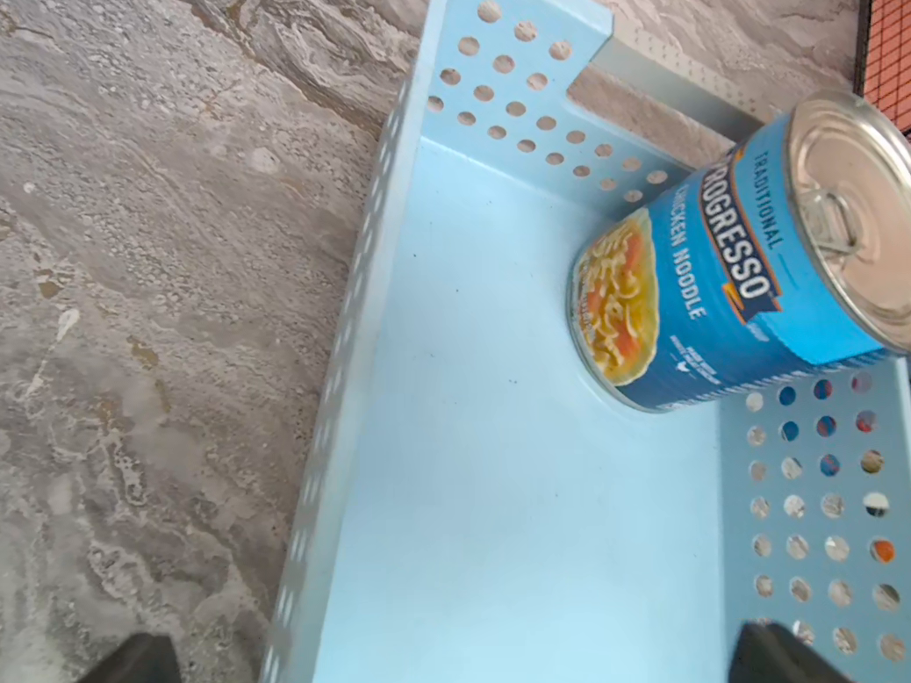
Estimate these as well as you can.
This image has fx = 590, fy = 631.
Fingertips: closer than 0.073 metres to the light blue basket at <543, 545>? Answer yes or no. no
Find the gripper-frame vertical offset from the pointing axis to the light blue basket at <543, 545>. down 8.9 centimetres
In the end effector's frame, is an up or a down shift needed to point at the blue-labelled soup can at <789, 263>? up
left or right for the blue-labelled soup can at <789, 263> right
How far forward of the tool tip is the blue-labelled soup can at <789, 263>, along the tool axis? approx. 9.7 centimetres
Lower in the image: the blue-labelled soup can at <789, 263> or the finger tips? the finger tips
